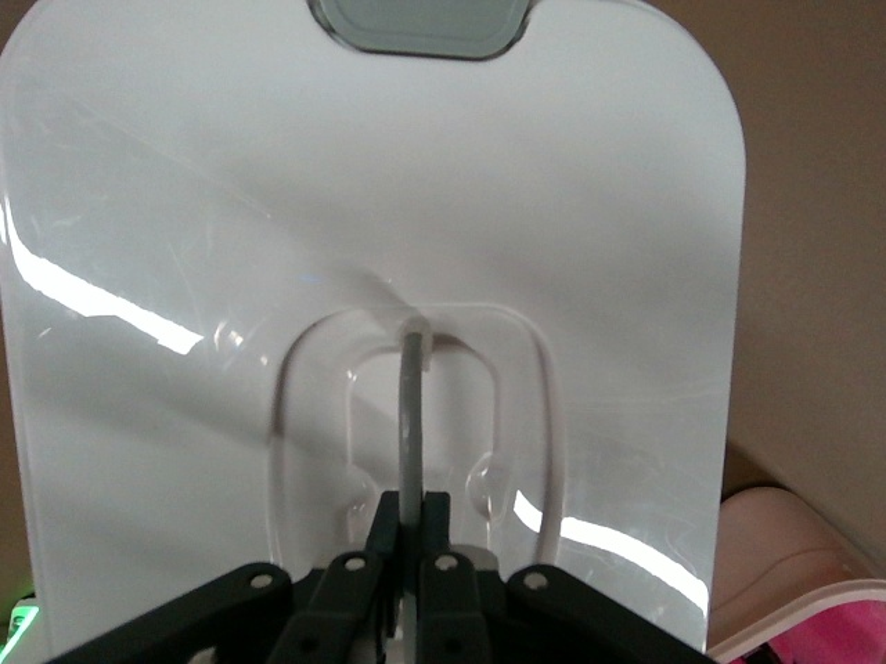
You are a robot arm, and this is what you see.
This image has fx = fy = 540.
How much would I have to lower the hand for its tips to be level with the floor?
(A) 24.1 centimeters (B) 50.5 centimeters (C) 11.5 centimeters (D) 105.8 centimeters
(A)

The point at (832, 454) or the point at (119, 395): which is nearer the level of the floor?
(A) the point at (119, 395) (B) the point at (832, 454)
(B)

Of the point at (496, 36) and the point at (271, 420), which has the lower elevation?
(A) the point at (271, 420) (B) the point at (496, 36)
(B)

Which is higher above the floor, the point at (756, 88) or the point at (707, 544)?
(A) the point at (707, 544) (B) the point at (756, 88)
(A)

